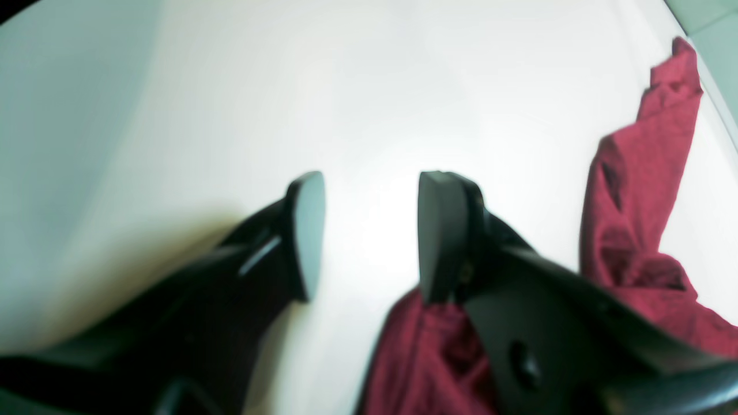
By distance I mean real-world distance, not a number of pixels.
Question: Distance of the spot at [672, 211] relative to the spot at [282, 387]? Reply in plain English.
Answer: I get 0.356 m.

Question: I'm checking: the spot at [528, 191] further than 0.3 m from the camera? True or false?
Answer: false

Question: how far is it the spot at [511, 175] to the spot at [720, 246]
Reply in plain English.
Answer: Best guess: 0.281 m.

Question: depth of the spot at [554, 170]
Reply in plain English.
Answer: I'd say 0.230 m.

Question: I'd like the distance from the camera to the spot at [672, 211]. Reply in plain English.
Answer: I'd estimate 0.284 m.

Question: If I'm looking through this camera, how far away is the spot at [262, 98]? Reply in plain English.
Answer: The spot at [262, 98] sits about 0.152 m away.

